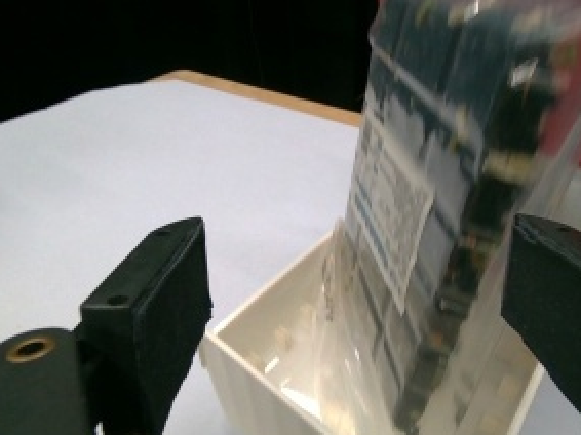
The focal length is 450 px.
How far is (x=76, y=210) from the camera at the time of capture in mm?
441

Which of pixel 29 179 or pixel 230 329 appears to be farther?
pixel 29 179

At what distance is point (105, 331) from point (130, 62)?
5.205 ft

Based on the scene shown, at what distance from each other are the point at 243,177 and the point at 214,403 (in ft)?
0.835

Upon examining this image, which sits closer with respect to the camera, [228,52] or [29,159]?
[29,159]

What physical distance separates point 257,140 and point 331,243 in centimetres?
27.0

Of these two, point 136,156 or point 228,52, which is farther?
point 228,52

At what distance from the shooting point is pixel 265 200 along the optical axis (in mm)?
433

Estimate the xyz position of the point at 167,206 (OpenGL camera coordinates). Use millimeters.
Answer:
(-117, 11, -435)

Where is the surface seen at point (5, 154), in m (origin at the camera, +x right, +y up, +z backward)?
(-0.336, 0.074, -0.544)

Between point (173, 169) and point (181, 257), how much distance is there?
430 mm

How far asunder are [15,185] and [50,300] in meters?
0.201

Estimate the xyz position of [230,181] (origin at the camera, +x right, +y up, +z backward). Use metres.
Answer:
(-0.060, 0.037, -0.465)

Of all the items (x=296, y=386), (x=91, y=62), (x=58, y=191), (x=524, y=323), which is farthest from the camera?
(x=91, y=62)

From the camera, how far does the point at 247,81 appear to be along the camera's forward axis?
67.10 inches

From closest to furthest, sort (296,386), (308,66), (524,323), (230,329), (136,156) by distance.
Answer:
1. (524,323)
2. (230,329)
3. (296,386)
4. (136,156)
5. (308,66)

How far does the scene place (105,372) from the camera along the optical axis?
67 mm

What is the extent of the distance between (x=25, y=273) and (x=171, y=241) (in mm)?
345

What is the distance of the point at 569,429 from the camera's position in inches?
9.46

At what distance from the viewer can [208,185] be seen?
0.460 meters

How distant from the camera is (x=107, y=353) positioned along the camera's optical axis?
67 mm

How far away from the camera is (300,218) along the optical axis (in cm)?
40.5

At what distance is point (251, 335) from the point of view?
257 millimetres
